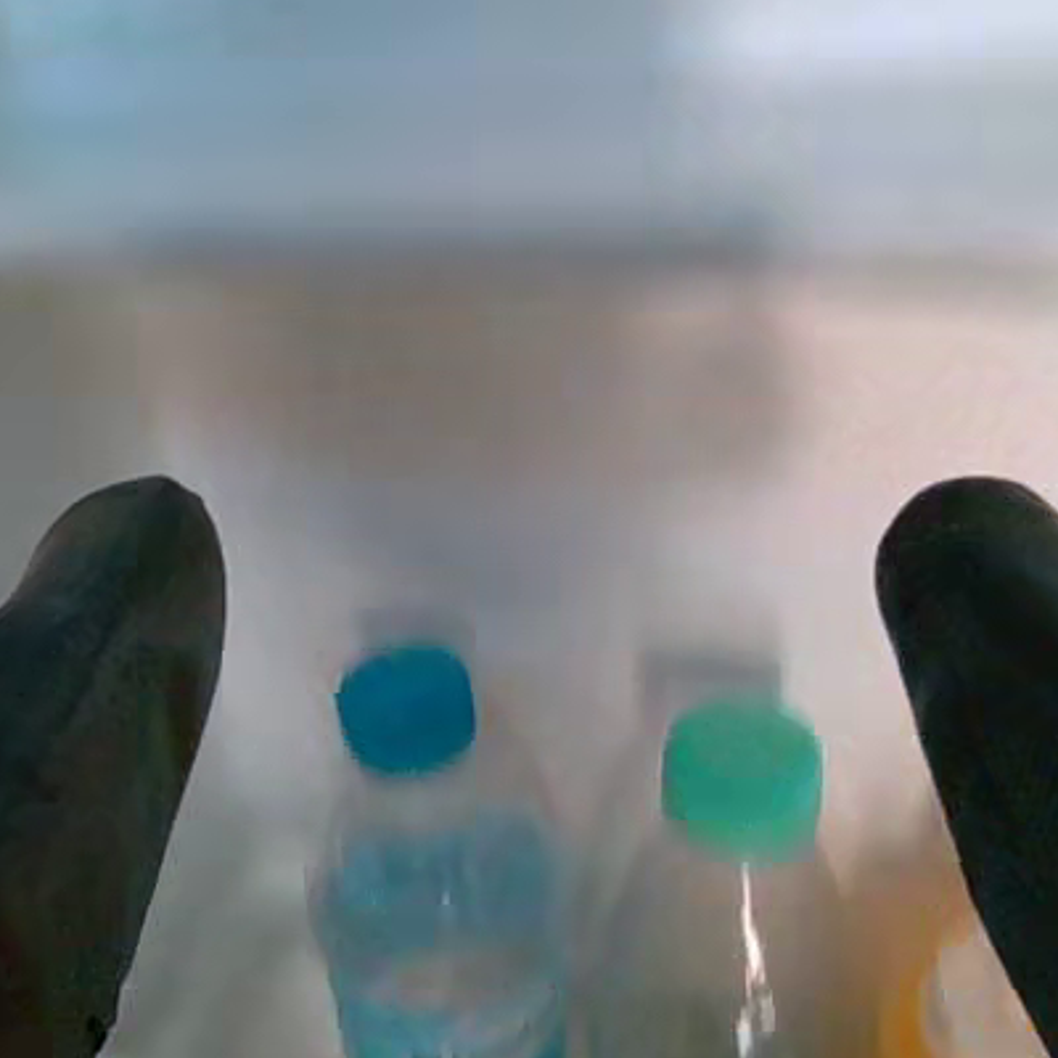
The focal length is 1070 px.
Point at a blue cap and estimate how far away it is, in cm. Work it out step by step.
Position in the image: (403, 702)
Edges: (344, 726), (473, 694)
Size in the image = √((473 − 344)² + (726 − 694)²) = 133 px
Real size ≈ 2.7 cm
Distance = focal length × real size / size in the image = 1070 × 2.7 / 133 = 21.7 cm
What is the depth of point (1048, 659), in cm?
7.4
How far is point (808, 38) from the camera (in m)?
0.15
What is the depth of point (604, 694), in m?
0.23
